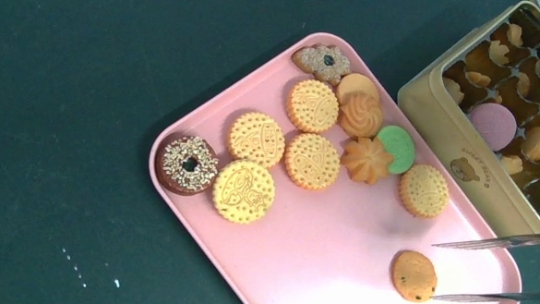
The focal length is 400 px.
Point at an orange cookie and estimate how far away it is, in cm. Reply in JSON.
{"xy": [314, 109], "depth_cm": 34.0}
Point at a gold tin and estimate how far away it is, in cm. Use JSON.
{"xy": [531, 201], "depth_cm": 36.2}
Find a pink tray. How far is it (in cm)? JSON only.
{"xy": [303, 261], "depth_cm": 31.2}
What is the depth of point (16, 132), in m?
0.28
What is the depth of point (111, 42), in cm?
31.3
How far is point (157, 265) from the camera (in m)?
0.28
